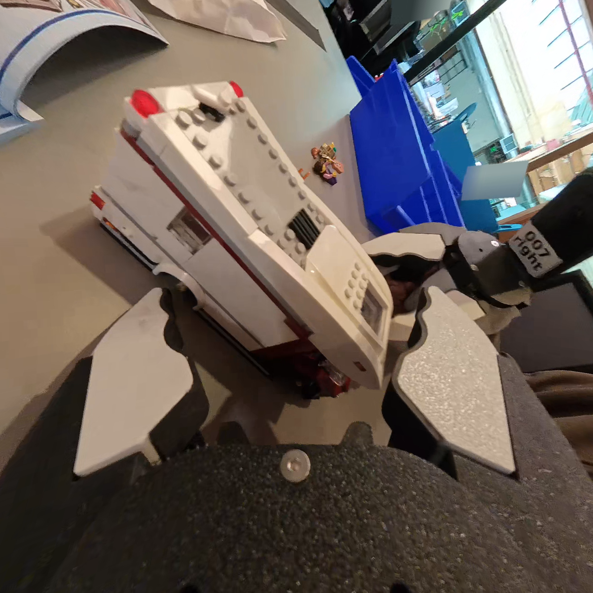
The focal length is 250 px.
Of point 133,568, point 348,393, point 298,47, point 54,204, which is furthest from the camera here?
point 298,47

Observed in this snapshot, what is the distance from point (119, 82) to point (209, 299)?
155mm

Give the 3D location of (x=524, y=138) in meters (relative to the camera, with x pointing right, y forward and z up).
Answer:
(4.235, 4.626, 2.931)

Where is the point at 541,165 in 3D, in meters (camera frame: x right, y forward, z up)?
(4.351, 4.423, 2.325)

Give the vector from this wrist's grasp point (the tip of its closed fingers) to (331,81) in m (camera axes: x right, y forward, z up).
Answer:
(0.067, 0.330, 0.401)

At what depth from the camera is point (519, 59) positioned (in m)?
4.31

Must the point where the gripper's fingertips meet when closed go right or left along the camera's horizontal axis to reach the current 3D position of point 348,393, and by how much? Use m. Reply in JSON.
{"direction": "right", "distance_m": 0.050}

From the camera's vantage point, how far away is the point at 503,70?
4.44m

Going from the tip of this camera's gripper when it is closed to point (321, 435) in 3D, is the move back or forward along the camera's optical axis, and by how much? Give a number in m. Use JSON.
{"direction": "forward", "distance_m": 0.051}

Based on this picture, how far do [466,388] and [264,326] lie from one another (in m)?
0.09

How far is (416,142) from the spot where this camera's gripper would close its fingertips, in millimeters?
340

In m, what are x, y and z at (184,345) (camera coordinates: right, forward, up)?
(-0.063, 0.140, -0.028)

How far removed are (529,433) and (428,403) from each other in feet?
0.07

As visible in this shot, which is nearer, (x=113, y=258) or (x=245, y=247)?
(x=245, y=247)

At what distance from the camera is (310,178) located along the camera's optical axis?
0.30 meters

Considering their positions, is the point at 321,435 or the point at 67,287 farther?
the point at 321,435

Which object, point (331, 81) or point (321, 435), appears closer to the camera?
point (321, 435)

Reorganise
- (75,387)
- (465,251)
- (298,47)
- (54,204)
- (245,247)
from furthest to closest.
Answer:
1. (298,47)
2. (465,251)
3. (54,204)
4. (245,247)
5. (75,387)

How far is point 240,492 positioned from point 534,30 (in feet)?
23.49

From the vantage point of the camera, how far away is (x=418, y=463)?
50mm

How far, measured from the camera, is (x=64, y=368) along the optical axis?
0.10m

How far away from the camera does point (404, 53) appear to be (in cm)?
178.7

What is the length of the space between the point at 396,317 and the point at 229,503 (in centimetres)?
15.1

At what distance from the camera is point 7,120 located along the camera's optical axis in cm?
10.6

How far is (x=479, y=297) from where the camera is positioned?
0.20 meters

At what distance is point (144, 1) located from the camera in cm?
19.1

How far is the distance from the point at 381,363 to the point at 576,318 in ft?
2.62
